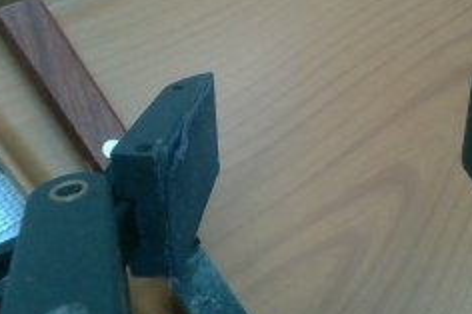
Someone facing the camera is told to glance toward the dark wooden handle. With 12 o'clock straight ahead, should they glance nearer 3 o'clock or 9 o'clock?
3 o'clock.
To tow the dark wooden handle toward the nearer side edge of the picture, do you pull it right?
No.
